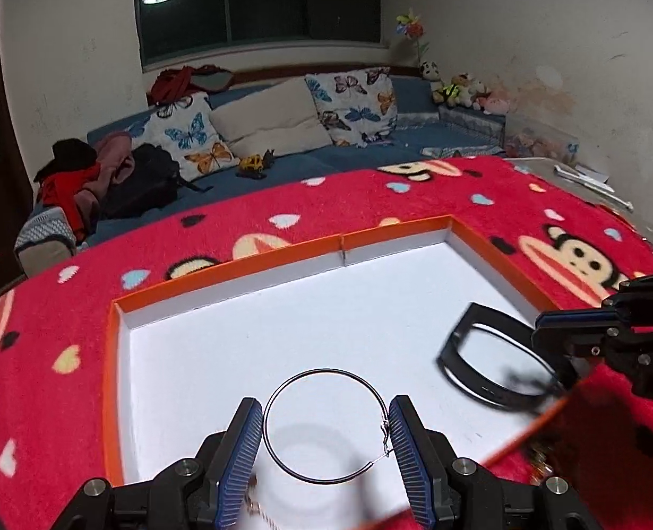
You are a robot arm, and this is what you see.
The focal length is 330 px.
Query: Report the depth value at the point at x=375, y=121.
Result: 1826 millimeters.
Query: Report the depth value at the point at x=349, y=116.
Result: 1737 millimeters.
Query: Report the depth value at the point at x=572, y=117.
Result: 1385 millimeters.
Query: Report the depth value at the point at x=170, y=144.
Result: 1361 millimeters.
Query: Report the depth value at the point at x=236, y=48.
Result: 1931 millimeters.
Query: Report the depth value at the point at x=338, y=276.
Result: 261 millimeters.
